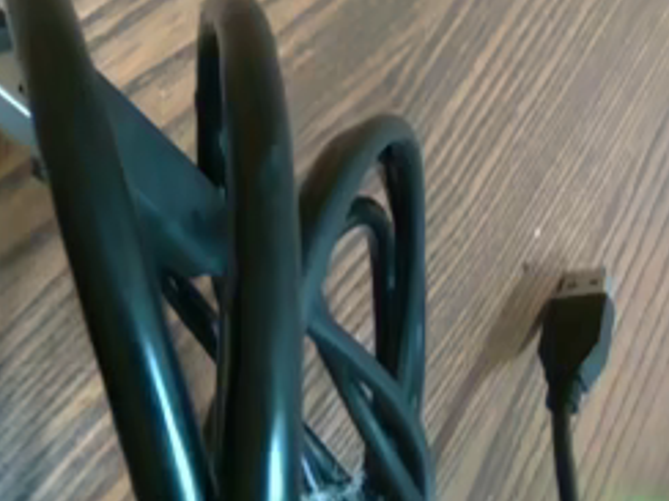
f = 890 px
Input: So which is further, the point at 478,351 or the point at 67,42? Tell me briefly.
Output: The point at 478,351 lies farther out.
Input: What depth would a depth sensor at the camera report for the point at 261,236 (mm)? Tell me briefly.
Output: Roughly 74 millimeters.
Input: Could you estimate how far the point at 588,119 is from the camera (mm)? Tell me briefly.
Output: I'd say 264 millimeters.
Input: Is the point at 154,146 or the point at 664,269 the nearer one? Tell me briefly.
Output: It looks like the point at 154,146 is nearer.
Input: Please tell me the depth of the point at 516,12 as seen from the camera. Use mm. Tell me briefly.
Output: Approximately 232 millimeters.
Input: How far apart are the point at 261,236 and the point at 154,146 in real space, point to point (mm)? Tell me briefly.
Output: They're about 31 millimeters apart.
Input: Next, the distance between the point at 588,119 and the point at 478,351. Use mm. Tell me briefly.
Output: It's about 82 millimeters.
